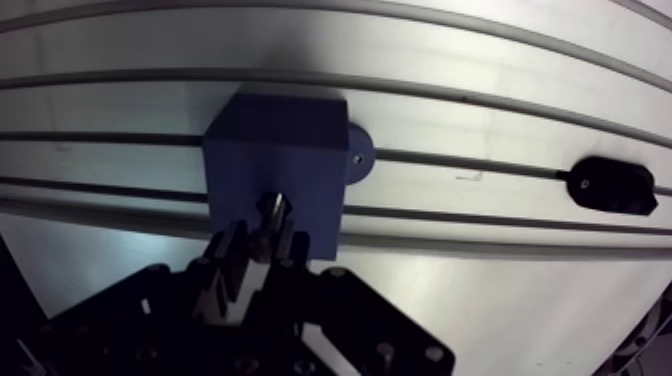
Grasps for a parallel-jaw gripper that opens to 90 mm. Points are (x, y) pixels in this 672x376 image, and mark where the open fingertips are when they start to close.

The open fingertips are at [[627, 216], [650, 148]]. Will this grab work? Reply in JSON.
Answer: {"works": true}

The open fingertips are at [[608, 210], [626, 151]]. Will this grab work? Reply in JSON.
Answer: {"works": true}

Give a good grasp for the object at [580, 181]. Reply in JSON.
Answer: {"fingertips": [[614, 217], [637, 146]]}

